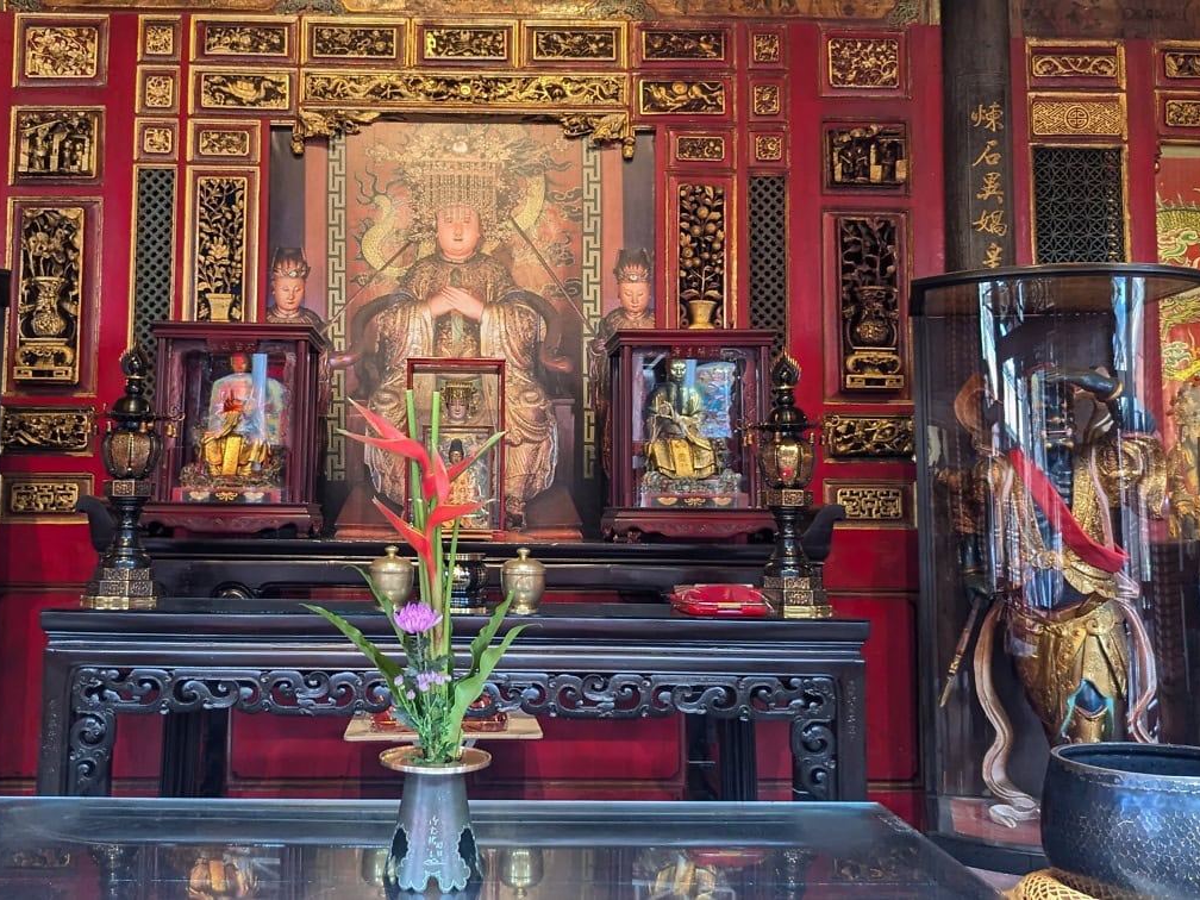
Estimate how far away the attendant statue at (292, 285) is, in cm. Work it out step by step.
Edges: (296, 248), (296, 323)
Physical size ≈ 32.2 cm
Size in pixels = 323 - 248 = 75 px
Focal length ≈ 1040 px
Depth = focal length × physical size / size in pixels = 1040 × 32.2 / 75 = 446.5 cm
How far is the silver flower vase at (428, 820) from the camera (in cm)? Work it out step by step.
Edges: (416, 746), (416, 894)
Physical size ≈ 20.8 cm
Size in pixels = 894 - 746 = 148 px
Depth = focal length × physical size / size in pixels = 1040 × 20.8 / 148 = 146.2 cm
